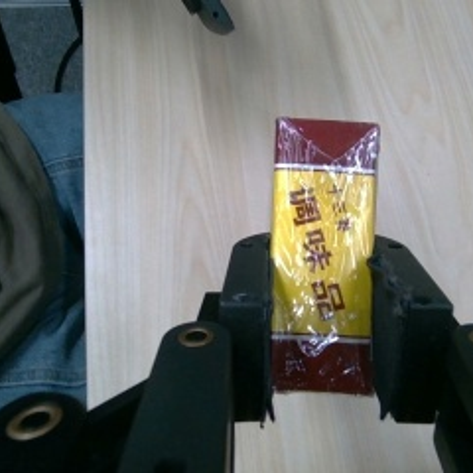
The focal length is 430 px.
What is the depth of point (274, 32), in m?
0.34
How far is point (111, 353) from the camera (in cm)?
25.2
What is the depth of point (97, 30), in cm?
32.6
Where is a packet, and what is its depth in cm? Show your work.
Position in the image: (328, 150)
Opposite edges: (272, 254), (367, 257)
Apparent size = √((367 − 272)² + (257 − 254)²) = 95 px
True size ≈ 2.1 cm
Distance = focal length × true size / apparent size = 430 × 2.1 / 95 = 9.5 cm
